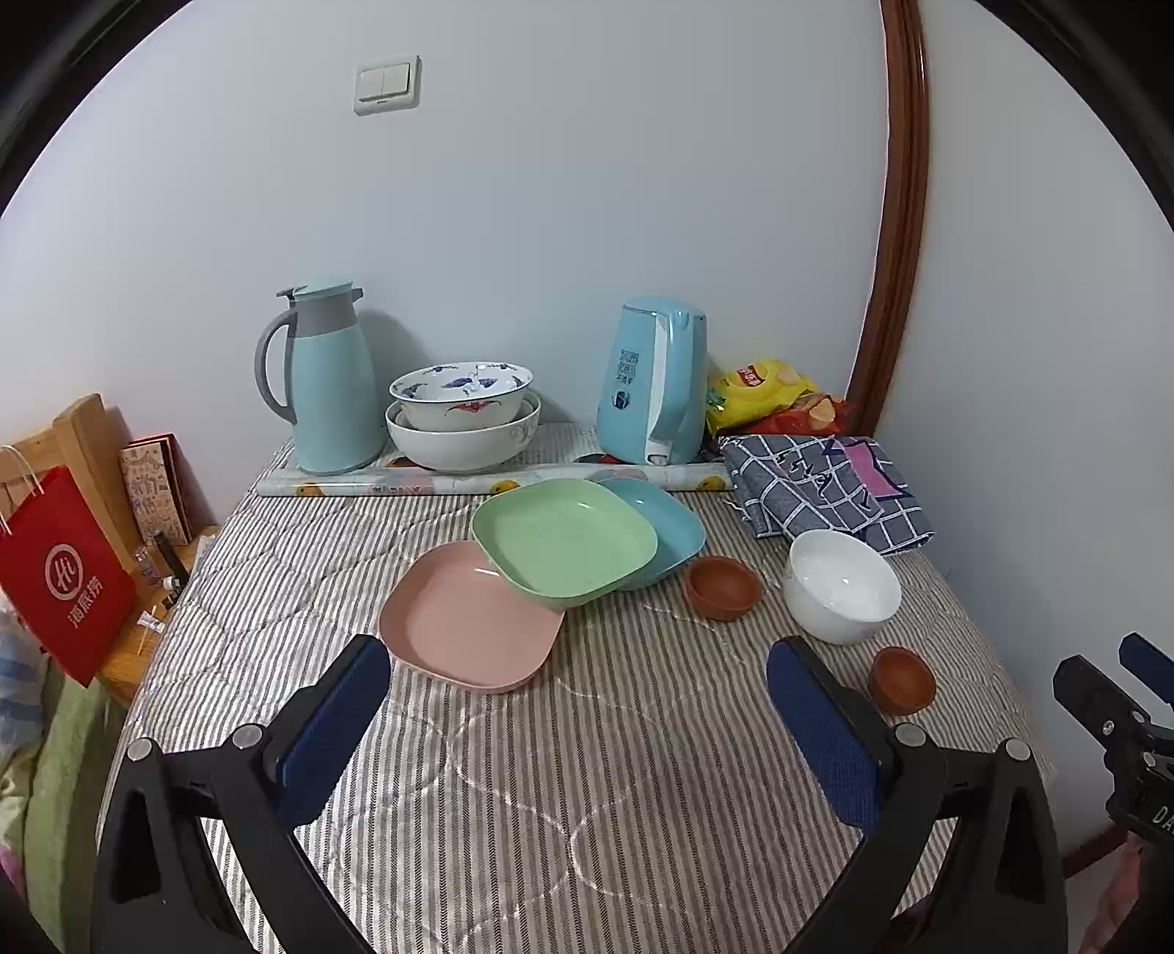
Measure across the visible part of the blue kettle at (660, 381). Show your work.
True size ≈ 12.5 cm
Opposite edges: (605, 377), (705, 385)
Apparent size = √((705 - 605)² + (385 - 377)²) = 100 px
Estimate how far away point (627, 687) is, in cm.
32.6
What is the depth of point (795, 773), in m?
0.263
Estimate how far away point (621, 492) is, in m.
0.502
